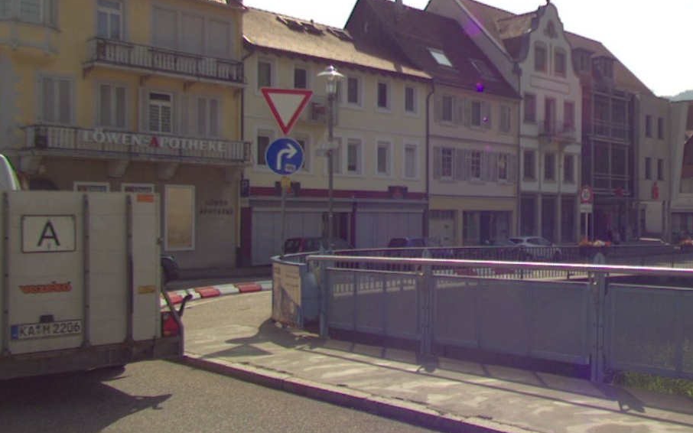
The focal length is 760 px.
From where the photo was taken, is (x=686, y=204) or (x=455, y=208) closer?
(x=455, y=208)

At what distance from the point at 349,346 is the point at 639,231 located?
43.1 metres

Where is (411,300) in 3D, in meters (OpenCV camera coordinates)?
(0.73, 0.90, 8.48)

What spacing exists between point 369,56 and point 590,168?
1953 cm

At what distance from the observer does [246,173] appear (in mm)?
33380

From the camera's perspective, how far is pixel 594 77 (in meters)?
54.0

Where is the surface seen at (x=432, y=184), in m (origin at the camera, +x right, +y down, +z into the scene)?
(4.58, -1.63, 40.47)

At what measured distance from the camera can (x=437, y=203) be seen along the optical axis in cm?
4065

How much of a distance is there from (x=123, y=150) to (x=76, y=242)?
23944 millimetres

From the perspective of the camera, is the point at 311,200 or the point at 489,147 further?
the point at 489,147

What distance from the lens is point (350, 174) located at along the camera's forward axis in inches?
1464

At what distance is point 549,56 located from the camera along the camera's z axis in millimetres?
47375

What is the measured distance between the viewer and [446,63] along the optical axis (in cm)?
4322

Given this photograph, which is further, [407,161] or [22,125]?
[407,161]

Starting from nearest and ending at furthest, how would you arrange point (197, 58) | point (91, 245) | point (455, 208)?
point (91, 245)
point (197, 58)
point (455, 208)

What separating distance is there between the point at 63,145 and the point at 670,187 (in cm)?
4653

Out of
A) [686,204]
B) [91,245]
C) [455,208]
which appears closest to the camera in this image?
[91,245]

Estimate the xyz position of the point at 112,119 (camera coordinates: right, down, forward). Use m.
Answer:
(-8.30, -3.44, 29.76)

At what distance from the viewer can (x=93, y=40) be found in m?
29.4

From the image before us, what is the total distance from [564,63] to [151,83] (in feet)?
92.7

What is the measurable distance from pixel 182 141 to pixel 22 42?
232 inches

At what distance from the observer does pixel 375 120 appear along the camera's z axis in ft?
124

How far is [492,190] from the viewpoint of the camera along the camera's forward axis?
4369 cm
